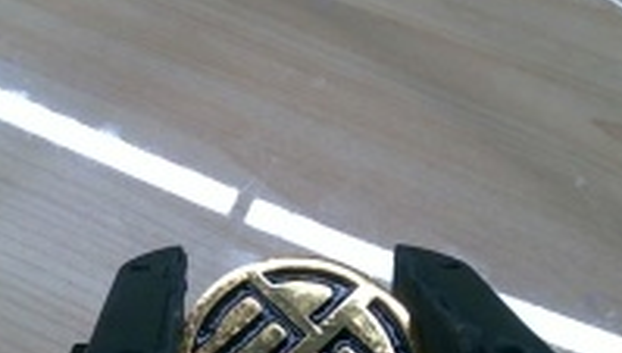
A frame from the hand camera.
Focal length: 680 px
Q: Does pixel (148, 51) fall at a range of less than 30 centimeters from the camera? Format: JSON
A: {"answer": true}
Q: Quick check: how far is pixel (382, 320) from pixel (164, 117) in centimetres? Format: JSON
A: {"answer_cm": 11.6}
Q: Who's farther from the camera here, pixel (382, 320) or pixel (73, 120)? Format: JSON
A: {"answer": "pixel (73, 120)"}
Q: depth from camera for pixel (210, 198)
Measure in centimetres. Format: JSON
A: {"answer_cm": 16.5}
